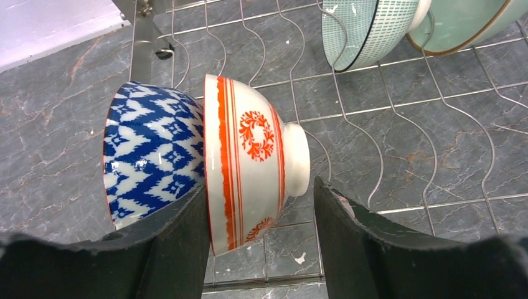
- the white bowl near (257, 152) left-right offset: left 3 mm
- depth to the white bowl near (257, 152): 132 mm
